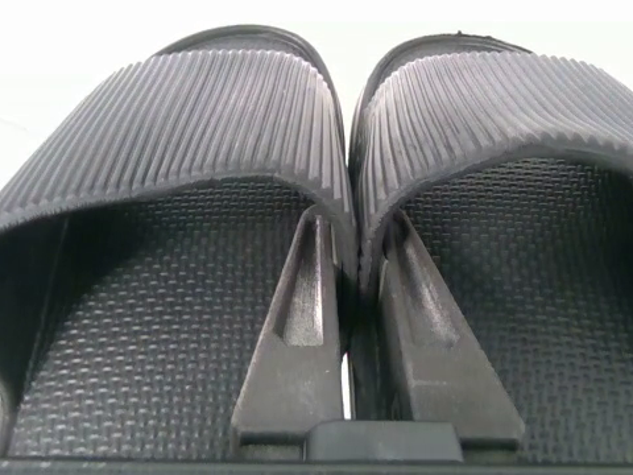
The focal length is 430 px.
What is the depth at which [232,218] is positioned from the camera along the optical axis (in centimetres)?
11.1

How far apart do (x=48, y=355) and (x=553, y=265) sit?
118 mm

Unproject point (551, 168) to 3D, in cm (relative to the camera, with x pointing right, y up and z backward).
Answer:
(6.4, 1.9, -11.6)

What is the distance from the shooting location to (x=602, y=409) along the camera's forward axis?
0.090m

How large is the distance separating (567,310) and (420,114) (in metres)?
0.058

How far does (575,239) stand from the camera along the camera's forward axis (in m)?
0.107

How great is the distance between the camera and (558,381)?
93mm

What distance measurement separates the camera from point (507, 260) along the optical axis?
0.105 metres

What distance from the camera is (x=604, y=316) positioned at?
99mm

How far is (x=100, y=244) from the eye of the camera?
108mm

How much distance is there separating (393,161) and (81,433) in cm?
8.1

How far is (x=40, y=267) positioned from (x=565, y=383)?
119 millimetres

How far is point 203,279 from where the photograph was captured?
102 millimetres

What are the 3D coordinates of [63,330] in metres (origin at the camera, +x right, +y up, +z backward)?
(-0.057, -0.021, -0.098)

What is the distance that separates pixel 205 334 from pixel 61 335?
0.032 m

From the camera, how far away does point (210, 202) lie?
0.373 feet

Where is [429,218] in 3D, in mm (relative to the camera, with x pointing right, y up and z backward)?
(29, 5, -110)

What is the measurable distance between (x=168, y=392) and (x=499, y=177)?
0.315 ft
